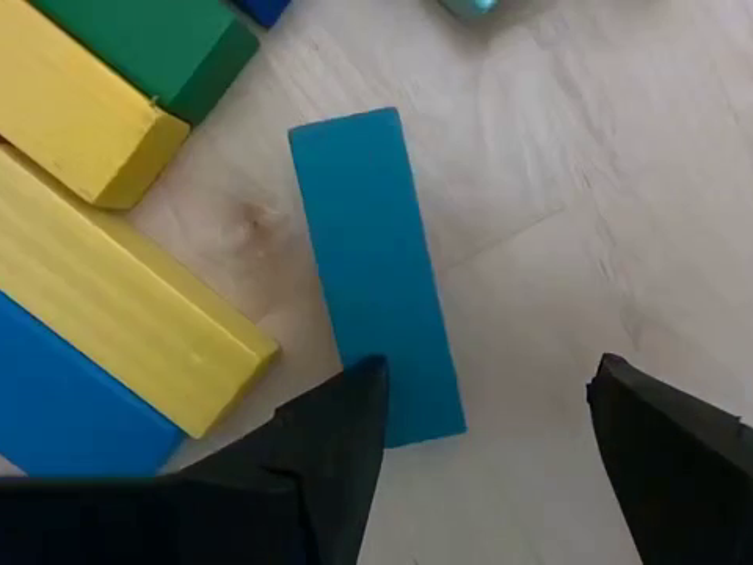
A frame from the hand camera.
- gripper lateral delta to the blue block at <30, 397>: 4 in left
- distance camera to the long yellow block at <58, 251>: 4 in
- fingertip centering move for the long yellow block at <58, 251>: 4 in left / 1 in up
